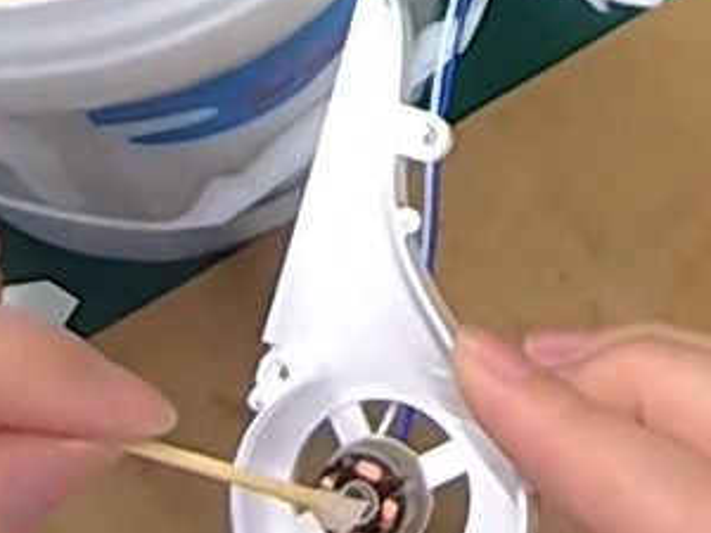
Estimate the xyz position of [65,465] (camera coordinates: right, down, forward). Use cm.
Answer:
(-3.8, 2.6, 18.1)

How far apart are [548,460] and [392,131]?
51mm

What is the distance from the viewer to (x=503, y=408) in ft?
0.57

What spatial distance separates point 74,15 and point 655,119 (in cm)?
24.0

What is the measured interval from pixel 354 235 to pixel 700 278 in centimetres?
28.8

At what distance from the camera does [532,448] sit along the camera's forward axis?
6.74 inches

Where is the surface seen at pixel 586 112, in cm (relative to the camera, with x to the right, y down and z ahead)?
(8.4, -5.6, 48.8)

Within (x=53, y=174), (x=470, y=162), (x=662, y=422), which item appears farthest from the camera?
(x=470, y=162)

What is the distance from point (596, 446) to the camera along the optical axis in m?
0.17

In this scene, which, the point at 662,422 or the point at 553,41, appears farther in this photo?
the point at 553,41

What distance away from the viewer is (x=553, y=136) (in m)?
0.48

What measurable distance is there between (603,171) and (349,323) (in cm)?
29.4

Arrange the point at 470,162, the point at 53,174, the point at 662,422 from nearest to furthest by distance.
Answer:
the point at 662,422
the point at 53,174
the point at 470,162

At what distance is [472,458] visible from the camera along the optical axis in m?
0.20

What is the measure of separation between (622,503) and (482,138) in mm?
332

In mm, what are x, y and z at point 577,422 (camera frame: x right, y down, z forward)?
(28, 20, 171)

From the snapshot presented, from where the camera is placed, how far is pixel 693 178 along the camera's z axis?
473 millimetres

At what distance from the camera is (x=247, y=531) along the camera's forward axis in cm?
20.0

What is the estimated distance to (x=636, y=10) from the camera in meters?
0.50

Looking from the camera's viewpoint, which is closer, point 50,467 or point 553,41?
point 50,467

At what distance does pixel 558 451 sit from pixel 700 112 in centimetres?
33.6

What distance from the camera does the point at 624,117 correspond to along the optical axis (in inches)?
19.05
